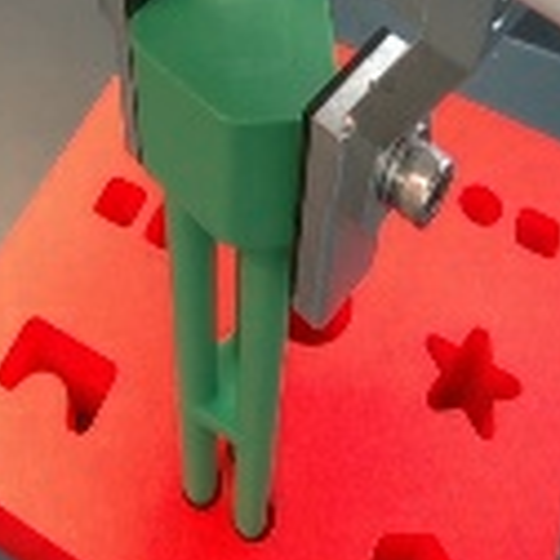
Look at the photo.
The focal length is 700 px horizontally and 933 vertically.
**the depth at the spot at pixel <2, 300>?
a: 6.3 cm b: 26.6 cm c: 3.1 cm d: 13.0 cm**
b: 26.6 cm

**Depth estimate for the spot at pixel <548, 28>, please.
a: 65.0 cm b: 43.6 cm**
b: 43.6 cm

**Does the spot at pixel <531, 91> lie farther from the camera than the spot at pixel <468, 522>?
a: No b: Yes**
b: Yes

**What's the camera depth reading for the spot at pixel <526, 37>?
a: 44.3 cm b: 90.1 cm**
a: 44.3 cm

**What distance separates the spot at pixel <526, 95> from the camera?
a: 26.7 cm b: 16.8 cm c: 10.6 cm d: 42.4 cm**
d: 42.4 cm

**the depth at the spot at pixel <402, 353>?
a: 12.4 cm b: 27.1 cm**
b: 27.1 cm

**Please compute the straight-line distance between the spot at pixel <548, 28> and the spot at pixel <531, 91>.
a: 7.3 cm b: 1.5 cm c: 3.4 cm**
c: 3.4 cm

